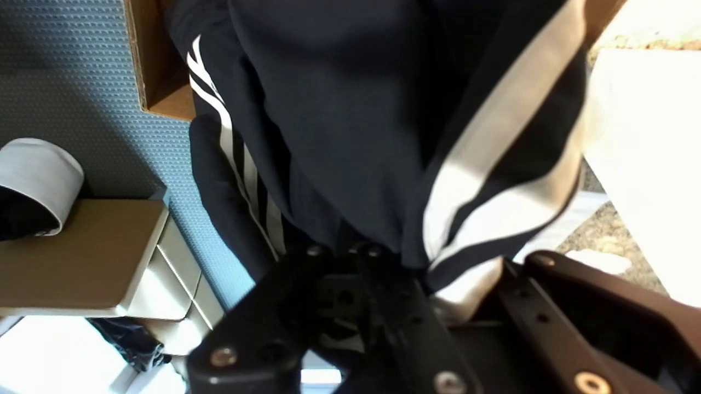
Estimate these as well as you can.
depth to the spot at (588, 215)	68.3 cm
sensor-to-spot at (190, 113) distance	42.2 cm
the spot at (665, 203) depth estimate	47.4 cm
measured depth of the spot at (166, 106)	42.1 cm
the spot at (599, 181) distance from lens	62.5 cm
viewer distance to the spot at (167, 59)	44.5 cm
